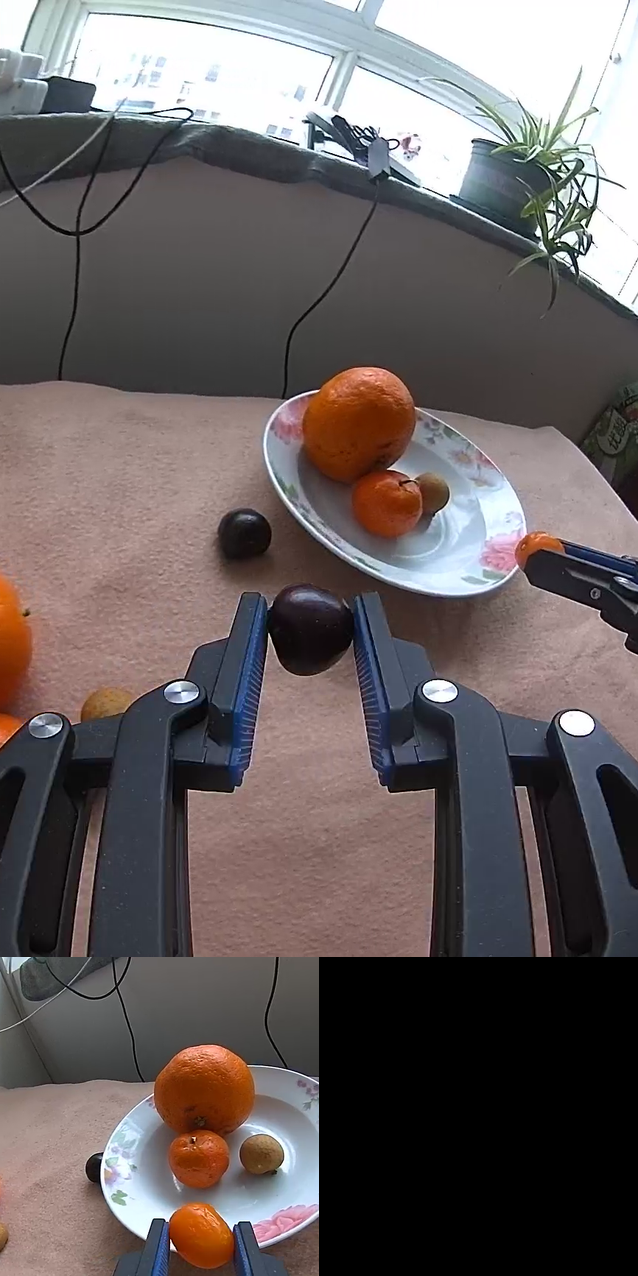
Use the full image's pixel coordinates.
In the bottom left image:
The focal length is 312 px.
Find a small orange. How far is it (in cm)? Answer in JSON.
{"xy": [202, 1234], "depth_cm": 11.3}
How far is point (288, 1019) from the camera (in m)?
0.380
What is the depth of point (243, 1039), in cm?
42.1
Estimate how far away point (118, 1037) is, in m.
0.488
